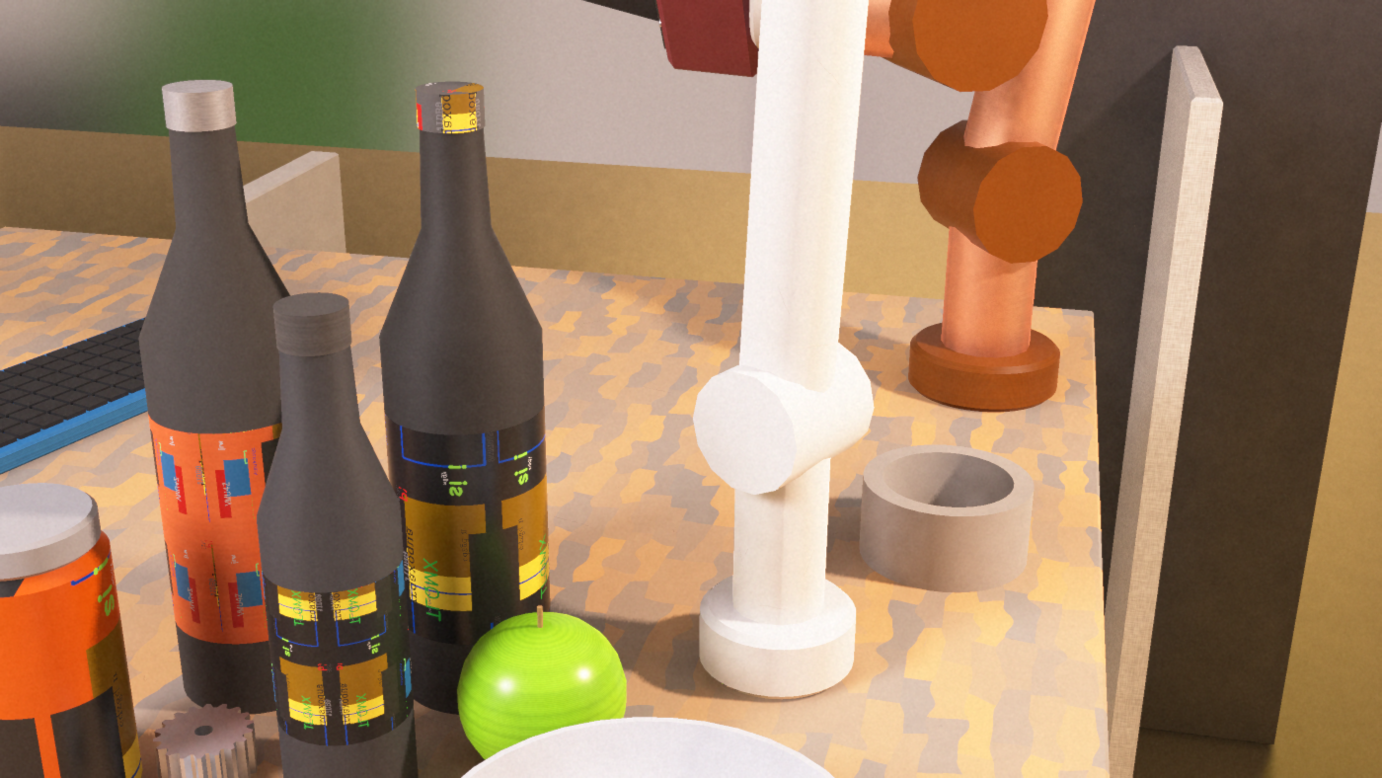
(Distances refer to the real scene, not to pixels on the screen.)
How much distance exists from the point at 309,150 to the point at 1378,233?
11.528ft

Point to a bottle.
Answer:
[463, 410]

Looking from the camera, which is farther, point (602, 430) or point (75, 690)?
point (602, 430)

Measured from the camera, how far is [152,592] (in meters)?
0.883

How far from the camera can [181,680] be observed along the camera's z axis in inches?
31.48

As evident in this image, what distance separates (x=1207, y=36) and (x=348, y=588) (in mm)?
1549

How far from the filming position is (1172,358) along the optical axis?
171.6cm

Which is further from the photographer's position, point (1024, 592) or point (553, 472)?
point (553, 472)

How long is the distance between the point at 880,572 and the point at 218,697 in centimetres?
37.1

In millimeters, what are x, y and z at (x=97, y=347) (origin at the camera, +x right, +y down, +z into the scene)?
(-453, -32, 1201)

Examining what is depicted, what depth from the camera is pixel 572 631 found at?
2.338ft

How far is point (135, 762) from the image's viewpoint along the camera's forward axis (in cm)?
70.6

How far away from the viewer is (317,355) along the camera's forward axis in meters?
0.630

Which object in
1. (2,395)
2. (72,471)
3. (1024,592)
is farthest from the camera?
(2,395)

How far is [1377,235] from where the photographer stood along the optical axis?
15.250 ft

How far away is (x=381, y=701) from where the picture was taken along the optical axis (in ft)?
2.235

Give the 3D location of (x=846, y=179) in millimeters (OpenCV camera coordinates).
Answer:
(70, -95, 710)

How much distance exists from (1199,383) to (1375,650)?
2.339ft
